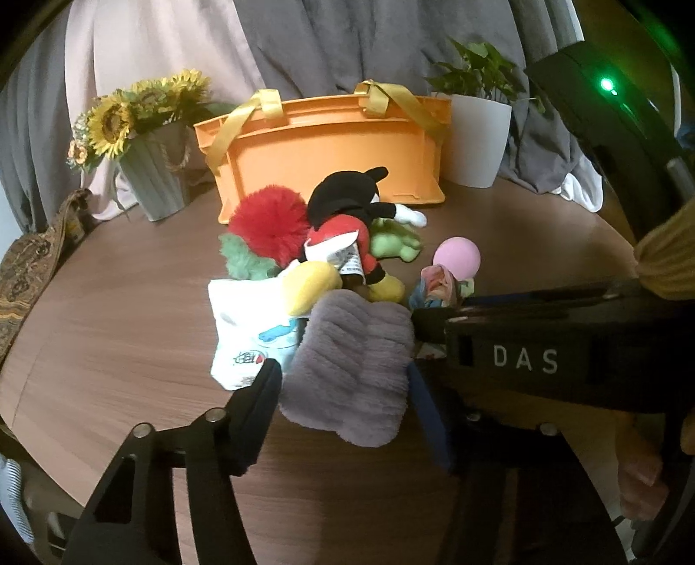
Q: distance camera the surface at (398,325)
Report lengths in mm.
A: The camera is 129 mm from the surface at (398,325).
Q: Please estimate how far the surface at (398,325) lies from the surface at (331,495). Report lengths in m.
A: 0.094 m
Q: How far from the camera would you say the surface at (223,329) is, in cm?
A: Its depth is about 15.0 cm.
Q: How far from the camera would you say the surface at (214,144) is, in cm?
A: Around 22.5 cm.
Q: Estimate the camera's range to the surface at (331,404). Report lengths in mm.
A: That's 105 mm.
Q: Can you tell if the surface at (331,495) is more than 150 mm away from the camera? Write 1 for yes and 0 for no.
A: 0
